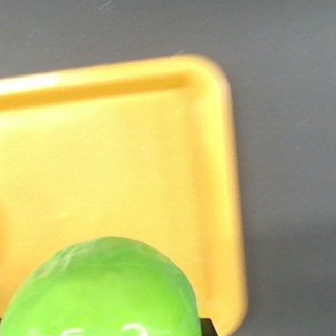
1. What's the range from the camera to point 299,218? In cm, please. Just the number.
40.1
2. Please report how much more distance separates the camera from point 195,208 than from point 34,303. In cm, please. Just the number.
26.9
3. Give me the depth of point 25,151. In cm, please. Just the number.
37.9
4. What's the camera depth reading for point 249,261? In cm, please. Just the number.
39.9
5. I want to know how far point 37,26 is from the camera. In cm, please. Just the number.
37.7
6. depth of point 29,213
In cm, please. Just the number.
38.1
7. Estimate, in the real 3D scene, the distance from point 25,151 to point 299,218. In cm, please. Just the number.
27.4
